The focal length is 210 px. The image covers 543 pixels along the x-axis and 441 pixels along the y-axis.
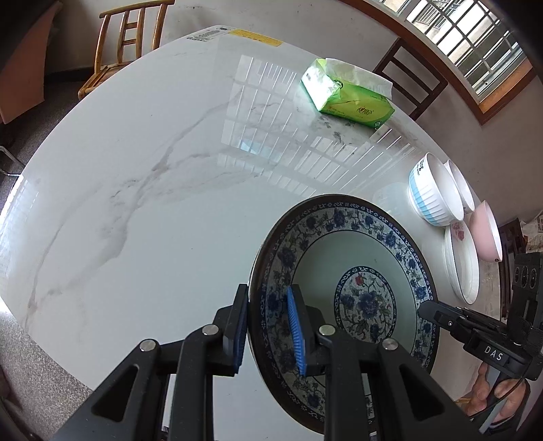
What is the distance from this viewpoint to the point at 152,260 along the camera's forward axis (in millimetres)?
139

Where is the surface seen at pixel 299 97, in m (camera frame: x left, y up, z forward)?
(-0.048, 0.209, 0.264)

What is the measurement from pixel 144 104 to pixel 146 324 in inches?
9.32

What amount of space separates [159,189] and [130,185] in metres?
0.03

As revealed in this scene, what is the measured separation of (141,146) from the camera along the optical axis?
0.17m

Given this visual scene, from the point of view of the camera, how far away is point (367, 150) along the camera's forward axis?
26.9cm

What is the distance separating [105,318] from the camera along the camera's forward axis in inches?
4.42

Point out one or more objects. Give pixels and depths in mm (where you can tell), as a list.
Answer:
- white marble table (135, 204): 148 mm
- pink bowl (487, 234)
- green tissue pack (349, 98): 233 mm
- blue-and-white flowered plate (342, 271): 164 mm

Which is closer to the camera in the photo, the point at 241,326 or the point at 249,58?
the point at 241,326

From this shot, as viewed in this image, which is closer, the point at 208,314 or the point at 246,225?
the point at 208,314

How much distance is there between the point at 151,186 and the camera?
157 mm

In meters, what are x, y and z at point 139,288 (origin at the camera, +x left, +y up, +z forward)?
(0.095, -0.040, 0.129)

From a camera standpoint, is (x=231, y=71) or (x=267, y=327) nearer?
(x=267, y=327)

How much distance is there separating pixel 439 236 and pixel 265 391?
1.153 feet

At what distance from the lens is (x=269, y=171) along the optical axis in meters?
0.20

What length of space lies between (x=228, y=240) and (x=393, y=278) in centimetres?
16.3

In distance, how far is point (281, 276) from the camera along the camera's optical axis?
13.3 cm

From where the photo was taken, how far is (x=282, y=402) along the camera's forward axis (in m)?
0.09
